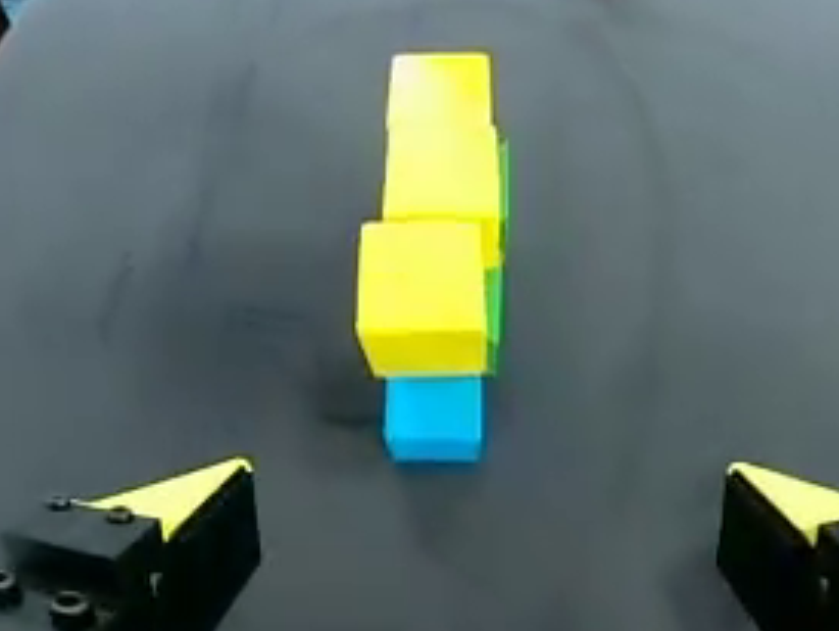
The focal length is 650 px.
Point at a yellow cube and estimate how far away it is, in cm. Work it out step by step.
Pixel: (417, 301)
Edge pixels: (421, 222), (421, 375)
Span in pixels = 375 - 222 = 153 px
True span ≈ 3.9 cm
Depth = focal length × true span / span in pixels = 650 × 3.9 / 153 = 16.6 cm
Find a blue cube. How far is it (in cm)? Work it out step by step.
Pixel: (433, 424)
Edge pixels: (384, 419), (482, 419)
Span in pixels = 482 - 384 = 98 px
True span ≈ 3.1 cm
Depth = focal length × true span / span in pixels = 650 × 3.1 / 98 = 20.6 cm
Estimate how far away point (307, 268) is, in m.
0.258
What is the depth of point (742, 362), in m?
0.238
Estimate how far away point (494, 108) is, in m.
0.305
